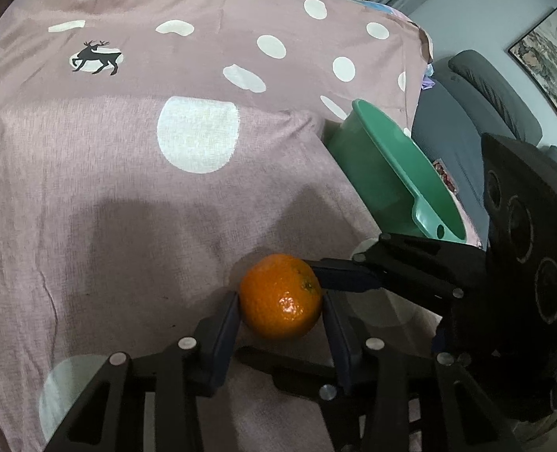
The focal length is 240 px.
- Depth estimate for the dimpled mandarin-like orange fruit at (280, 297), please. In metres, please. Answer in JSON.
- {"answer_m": 0.103}
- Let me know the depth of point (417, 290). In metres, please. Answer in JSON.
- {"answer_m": 0.113}
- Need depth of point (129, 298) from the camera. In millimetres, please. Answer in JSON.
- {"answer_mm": 96}
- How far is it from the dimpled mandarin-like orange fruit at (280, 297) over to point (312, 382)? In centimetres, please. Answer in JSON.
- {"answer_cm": 4.1}
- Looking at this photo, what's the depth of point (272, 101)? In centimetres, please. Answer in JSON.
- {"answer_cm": 28.7}
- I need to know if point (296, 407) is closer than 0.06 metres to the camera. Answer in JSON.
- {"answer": false}
